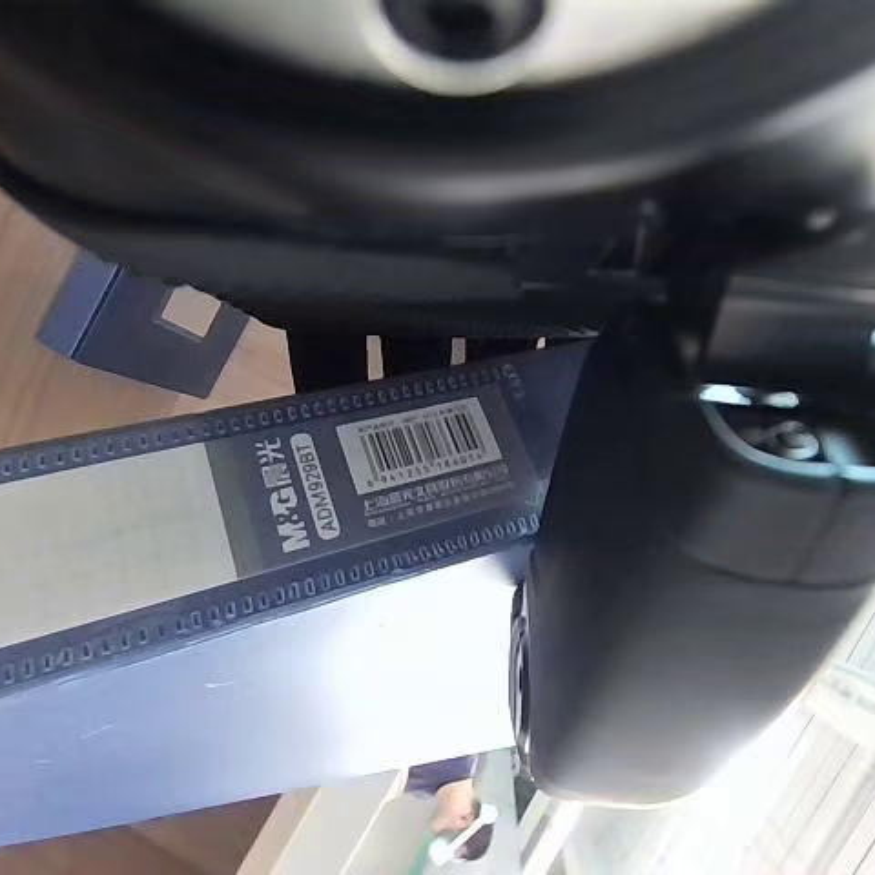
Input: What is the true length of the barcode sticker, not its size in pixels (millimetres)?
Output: 23 mm
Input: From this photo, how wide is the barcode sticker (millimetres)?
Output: 12 mm
